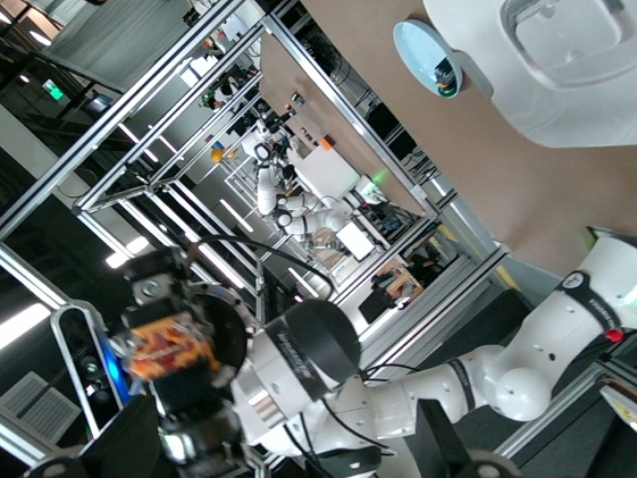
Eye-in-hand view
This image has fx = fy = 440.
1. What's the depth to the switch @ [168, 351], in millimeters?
307
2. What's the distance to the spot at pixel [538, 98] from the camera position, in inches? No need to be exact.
17
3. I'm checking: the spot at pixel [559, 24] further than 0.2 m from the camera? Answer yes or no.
yes
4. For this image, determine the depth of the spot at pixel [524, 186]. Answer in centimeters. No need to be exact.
100
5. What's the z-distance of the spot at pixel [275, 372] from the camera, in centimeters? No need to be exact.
37
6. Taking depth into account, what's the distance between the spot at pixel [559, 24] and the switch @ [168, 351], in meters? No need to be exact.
0.38
